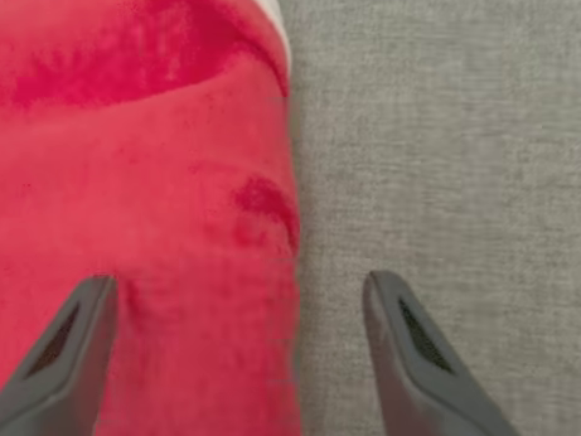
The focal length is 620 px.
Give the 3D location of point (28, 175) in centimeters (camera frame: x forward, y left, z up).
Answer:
(13.0, 5.6, 0.9)

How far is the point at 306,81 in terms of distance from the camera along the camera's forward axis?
0.173 m

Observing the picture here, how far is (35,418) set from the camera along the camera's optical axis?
0.075m

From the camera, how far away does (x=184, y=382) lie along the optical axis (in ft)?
0.356

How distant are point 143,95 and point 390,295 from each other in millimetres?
74

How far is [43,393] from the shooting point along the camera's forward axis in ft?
0.258

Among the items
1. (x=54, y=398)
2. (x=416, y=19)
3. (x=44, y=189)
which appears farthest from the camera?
(x=416, y=19)

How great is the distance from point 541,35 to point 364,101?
0.153ft

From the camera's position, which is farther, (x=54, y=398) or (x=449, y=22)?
(x=449, y=22)

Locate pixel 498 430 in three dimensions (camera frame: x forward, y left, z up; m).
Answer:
(0.077, -0.026, -0.027)

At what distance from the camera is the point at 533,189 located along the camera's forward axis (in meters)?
0.145

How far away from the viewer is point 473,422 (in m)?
0.078

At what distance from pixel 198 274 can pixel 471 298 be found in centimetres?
6.2

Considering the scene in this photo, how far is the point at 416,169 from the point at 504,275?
0.034 meters

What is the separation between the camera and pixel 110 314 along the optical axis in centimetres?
10.2

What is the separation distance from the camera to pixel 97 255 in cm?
12.0

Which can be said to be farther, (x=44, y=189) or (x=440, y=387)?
(x=44, y=189)

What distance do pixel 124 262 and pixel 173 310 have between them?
0.047 ft

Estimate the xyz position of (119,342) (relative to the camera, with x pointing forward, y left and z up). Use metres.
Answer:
(0.113, 0.032, -0.023)

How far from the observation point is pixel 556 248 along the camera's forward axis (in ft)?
0.453

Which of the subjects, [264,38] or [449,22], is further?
[449,22]

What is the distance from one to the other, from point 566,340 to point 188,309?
0.079 meters

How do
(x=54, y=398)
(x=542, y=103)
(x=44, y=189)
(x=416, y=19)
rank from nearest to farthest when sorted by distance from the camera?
(x=54, y=398) → (x=44, y=189) → (x=542, y=103) → (x=416, y=19)
